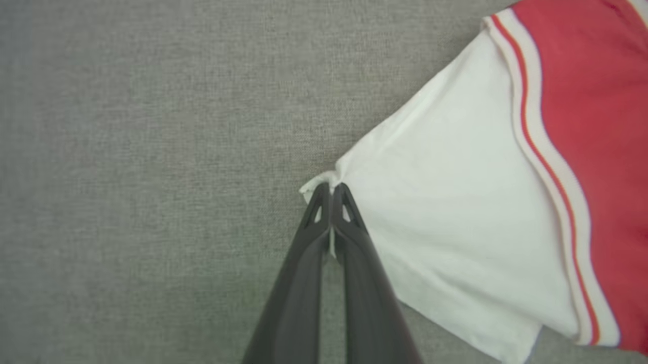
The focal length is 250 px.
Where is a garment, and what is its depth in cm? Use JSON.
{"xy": [496, 176], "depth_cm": 12.3}
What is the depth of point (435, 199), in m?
0.120
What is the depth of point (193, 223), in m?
0.116
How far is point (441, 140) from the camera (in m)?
0.123
